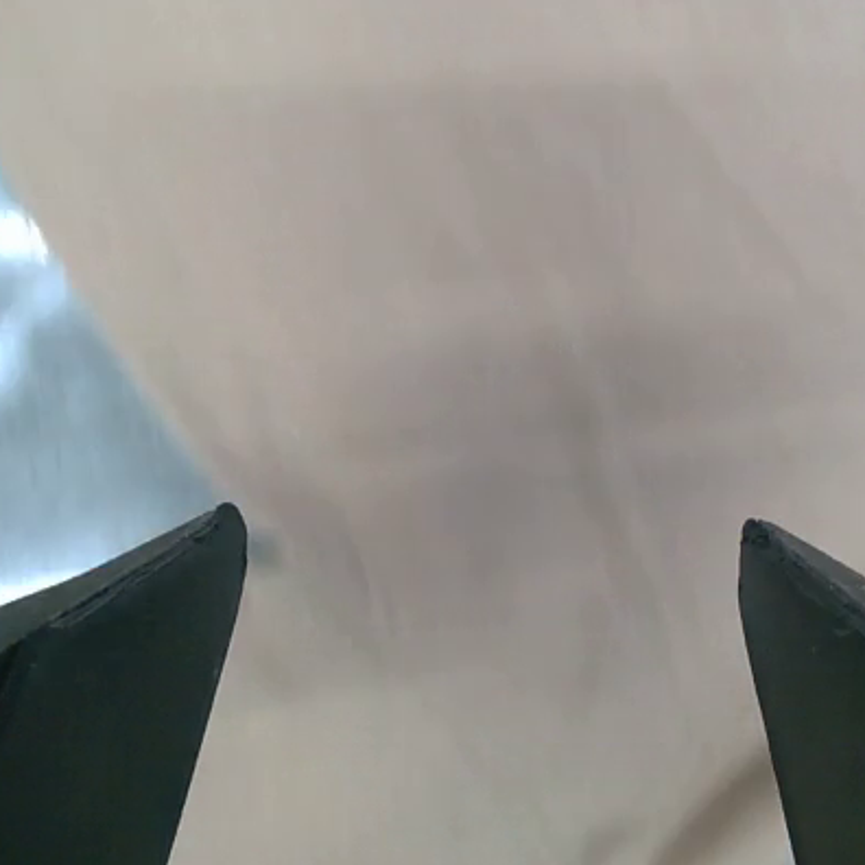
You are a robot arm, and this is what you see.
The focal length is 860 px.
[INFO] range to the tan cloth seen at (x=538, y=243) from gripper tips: 0.139m
